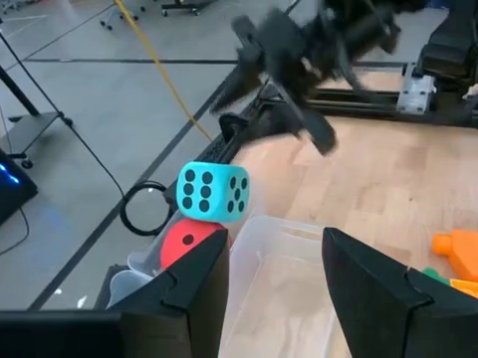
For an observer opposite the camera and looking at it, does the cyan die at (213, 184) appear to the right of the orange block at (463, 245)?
Yes.
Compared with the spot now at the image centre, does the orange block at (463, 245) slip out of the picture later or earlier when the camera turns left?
Earlier.
